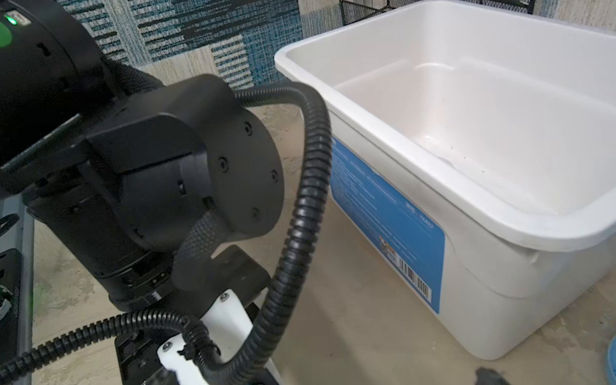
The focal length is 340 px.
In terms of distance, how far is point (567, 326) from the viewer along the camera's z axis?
10.93 inches

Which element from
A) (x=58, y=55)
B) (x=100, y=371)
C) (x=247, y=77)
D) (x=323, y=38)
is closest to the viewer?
(x=58, y=55)

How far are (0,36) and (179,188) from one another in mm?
94

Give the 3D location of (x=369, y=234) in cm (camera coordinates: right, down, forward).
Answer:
(6.6, 4.1, 35.8)

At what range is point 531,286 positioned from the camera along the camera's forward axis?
18.6 cm

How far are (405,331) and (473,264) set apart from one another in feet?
0.399

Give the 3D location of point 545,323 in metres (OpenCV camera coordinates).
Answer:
(0.204, 0.105, 0.282)

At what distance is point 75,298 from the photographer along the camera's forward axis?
401mm

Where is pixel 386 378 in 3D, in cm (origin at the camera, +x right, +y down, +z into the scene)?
(6.4, 14.2, 27.7)

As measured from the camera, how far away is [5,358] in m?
0.350

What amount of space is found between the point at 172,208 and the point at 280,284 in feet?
0.223

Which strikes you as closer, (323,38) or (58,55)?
(58,55)

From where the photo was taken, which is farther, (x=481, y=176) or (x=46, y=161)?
(x=481, y=176)

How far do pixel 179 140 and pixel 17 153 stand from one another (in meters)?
0.073

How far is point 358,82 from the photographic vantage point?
42.7 centimetres

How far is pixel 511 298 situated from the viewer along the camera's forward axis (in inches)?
7.75

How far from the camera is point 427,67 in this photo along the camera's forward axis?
1.507 feet

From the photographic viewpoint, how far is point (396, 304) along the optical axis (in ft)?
1.060

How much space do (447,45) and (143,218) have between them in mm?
413

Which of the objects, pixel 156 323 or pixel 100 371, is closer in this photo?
pixel 156 323

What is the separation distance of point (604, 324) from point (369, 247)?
213 mm

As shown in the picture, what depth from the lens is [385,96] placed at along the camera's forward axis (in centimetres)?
45.4

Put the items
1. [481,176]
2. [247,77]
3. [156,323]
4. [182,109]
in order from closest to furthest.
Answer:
[182,109], [156,323], [481,176], [247,77]
